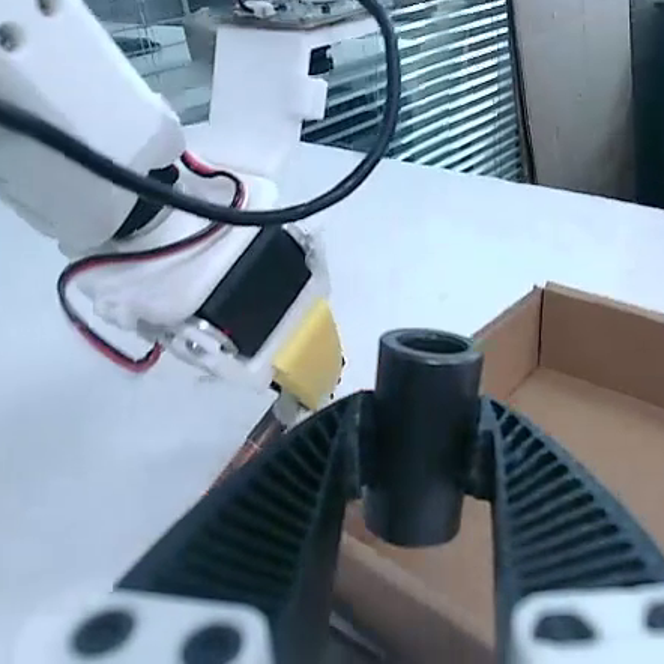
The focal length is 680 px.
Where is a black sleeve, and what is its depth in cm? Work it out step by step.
Pixel: (428, 379)
Opposite edges: (413, 548), (434, 331)
Span in pixels = √((434 − 413)² + (548 − 331)²) = 218 px
Actual span ≈ 4.0 cm
Depth = focal length × actual span ÷ span in pixels = 680 × 4.0 ÷ 218 = 12.5 cm
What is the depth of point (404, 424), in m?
0.118
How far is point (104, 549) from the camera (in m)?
0.268
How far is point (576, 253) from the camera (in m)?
0.433
